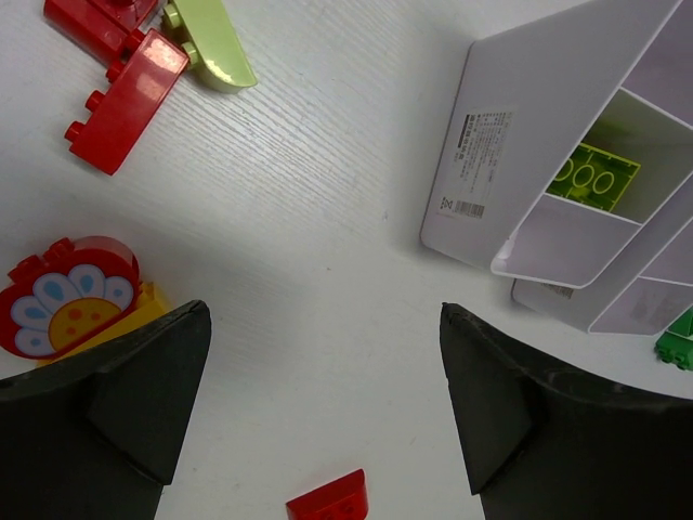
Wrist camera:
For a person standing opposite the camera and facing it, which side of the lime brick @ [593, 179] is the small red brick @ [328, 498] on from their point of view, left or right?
right

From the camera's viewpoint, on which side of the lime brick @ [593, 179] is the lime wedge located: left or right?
left

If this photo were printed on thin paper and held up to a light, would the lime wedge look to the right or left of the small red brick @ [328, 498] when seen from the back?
right

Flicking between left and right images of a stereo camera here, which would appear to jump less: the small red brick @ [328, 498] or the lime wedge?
the small red brick

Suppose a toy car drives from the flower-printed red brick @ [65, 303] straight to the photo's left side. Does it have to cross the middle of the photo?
no

